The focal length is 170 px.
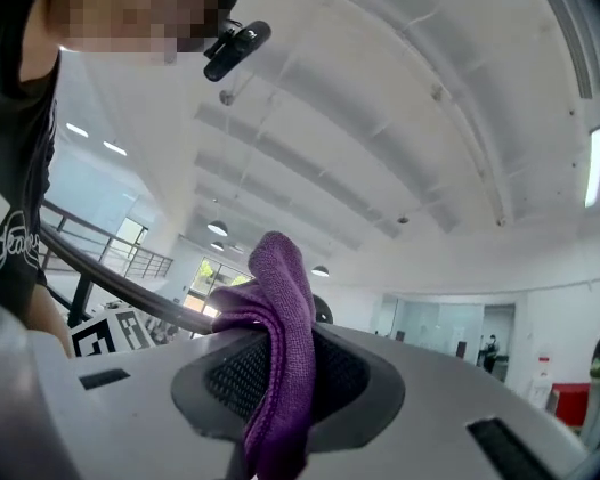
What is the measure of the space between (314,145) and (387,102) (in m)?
1.512

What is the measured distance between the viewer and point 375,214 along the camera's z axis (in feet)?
14.343

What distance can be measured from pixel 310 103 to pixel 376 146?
1287mm

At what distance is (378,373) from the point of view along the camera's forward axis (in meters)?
0.069

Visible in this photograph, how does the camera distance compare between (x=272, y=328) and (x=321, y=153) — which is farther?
(x=321, y=153)

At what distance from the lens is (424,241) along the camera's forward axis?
4058mm

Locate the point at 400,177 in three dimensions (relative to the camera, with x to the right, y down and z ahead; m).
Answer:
(1.884, -1.158, 2.840)

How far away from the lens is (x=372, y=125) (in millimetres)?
2271

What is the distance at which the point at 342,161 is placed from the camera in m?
3.185

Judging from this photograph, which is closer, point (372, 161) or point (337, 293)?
point (372, 161)

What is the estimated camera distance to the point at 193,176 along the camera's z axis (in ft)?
15.035

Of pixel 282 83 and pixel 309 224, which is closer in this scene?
pixel 282 83

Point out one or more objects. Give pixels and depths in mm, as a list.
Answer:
- ceiling (407, 123): 2009 mm

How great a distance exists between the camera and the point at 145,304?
0.515m

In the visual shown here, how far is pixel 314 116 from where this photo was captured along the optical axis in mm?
2441

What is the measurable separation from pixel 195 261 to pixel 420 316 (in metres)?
9.131

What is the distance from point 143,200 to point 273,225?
458.9 cm

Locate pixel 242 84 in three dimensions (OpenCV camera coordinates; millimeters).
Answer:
(-760, -2113, 1768)
